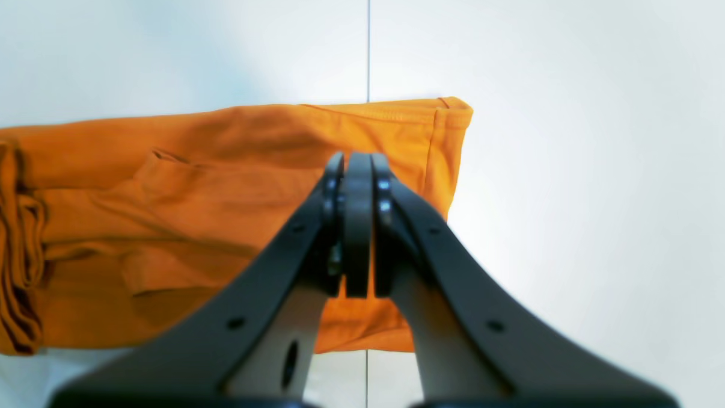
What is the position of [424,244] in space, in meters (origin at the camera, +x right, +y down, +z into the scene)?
(0.015, 0.010, 0.079)

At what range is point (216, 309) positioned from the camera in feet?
0.203

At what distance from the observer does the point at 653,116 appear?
211mm

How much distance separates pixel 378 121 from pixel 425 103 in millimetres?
32

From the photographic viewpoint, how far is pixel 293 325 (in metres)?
0.071

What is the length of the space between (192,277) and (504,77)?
0.233m

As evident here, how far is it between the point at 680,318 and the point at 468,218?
158mm

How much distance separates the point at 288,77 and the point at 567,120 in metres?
0.180

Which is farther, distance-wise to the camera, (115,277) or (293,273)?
(115,277)

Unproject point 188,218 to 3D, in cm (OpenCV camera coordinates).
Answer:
(-10.6, 0.9, 20.2)

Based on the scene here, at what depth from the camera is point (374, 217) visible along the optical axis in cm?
9.3

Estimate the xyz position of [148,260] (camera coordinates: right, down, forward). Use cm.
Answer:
(-13.0, 3.5, 20.0)

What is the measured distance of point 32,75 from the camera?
8.16 inches

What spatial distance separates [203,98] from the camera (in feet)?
0.684

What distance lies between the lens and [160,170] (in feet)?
0.654

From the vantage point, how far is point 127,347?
0.210m

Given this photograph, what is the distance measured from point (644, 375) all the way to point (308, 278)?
0.855 feet

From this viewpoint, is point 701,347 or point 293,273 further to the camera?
point 701,347

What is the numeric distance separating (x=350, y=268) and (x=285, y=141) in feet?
0.445

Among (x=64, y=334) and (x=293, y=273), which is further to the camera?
(x=64, y=334)

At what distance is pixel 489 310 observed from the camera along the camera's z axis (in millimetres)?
61
